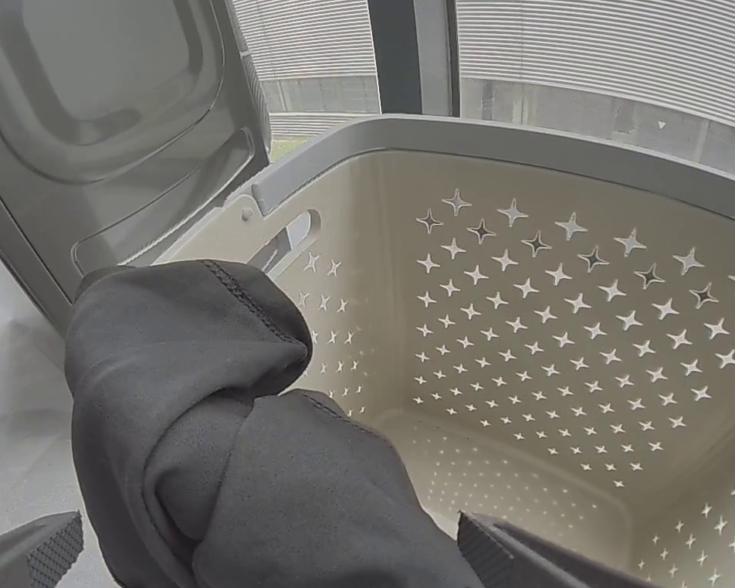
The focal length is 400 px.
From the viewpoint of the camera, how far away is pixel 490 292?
324 mm

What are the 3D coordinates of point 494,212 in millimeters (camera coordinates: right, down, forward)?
(89, -56, 282)

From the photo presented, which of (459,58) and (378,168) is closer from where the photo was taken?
(378,168)

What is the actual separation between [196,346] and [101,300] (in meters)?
0.05

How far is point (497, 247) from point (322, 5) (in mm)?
589

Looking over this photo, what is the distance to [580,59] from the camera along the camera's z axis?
535 millimetres

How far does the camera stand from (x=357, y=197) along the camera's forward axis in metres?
0.29

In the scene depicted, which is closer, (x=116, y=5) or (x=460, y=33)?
(x=116, y=5)

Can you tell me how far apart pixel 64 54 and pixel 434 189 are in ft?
1.10

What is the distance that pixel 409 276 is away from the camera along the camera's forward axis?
1.133ft

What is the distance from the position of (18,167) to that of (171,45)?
21.3cm

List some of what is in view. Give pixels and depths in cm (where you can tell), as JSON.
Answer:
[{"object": "cloth", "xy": [245, 480]}, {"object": "basket", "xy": [599, 164], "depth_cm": 23.2}]

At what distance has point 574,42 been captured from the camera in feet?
1.71

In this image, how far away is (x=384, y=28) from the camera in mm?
496

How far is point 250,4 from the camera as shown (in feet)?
2.17

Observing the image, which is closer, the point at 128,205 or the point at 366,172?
the point at 366,172

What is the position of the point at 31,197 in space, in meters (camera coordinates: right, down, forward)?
(-0.285, -0.091, 0.264)

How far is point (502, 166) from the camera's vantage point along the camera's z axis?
0.857ft
